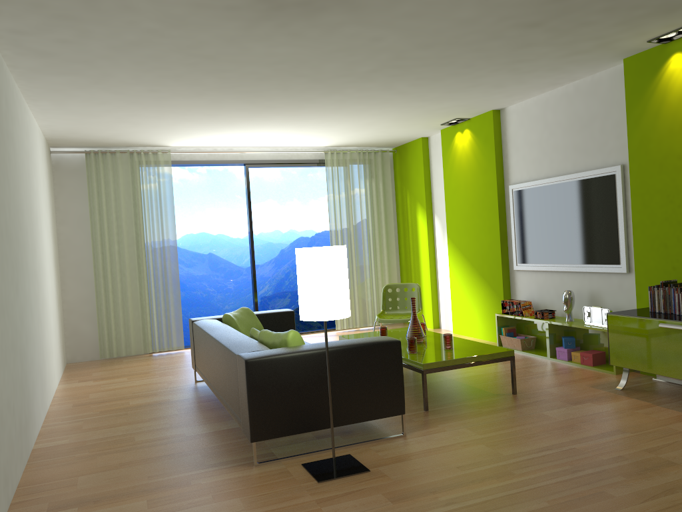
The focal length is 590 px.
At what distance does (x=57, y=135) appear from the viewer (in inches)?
255

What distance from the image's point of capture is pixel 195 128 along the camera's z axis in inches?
258

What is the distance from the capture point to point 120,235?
739 cm

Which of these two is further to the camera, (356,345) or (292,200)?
(292,200)

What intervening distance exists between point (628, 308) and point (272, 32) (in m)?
3.76

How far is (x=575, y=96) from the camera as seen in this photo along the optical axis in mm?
5576

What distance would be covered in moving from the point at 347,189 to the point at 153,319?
126 inches

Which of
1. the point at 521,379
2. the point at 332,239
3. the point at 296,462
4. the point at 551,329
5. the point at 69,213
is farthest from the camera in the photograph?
the point at 332,239

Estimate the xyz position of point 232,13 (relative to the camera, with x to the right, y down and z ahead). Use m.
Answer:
(-0.63, -1.42, 3.45)

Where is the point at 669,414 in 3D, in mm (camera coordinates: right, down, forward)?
(2149, 1037, 3870)

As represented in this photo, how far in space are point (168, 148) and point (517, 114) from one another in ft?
14.3

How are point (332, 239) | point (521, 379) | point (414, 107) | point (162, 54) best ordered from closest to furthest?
point (162, 54)
point (521, 379)
point (414, 107)
point (332, 239)

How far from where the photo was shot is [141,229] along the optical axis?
7454 millimetres

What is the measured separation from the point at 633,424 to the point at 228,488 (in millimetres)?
2515

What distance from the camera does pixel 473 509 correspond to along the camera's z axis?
2.70 meters

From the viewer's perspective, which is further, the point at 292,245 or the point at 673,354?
the point at 292,245

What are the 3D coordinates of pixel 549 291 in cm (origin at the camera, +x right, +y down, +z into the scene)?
(214, 37, 608)

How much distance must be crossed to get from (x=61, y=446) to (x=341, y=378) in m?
2.03

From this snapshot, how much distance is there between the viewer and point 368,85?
205 inches

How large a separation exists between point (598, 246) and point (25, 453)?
483cm

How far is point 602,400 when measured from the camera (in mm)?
4281

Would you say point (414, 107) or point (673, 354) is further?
point (414, 107)

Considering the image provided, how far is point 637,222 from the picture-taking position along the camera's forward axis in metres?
4.90
